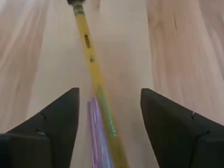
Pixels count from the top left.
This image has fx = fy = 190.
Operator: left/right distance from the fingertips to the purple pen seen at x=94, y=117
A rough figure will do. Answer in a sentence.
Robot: The side offset from the fingertips to the purple pen seen at x=94, y=117 works out to 9 millimetres left.
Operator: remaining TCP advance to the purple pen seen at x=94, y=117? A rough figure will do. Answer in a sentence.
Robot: The forward offset of the purple pen seen at x=94, y=117 from the gripper's fingertips along the gripper's pointing direction is 9 millimetres.
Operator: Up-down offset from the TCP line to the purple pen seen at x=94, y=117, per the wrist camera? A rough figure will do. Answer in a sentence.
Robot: From the hand camera's perspective, the purple pen seen at x=94, y=117 is offset from the gripper centerline by 22 millimetres down.
